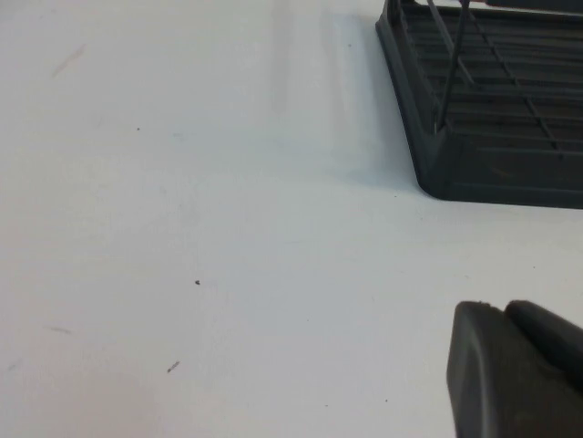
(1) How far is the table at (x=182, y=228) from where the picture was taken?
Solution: 34.4 cm
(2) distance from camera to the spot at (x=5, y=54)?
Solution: 49.7 cm
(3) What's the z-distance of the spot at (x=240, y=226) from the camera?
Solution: 34.5 cm
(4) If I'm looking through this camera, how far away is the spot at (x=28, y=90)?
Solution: 45.6 cm
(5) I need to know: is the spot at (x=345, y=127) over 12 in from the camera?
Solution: yes
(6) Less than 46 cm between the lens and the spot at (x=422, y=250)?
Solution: yes
